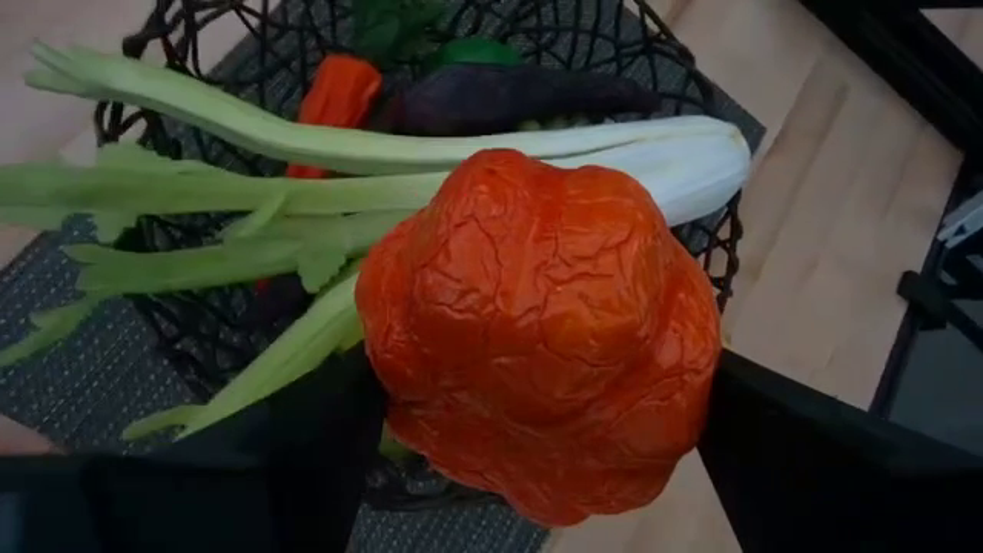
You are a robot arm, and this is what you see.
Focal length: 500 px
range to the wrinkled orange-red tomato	2.9 inches.
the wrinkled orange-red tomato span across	2.7 inches.
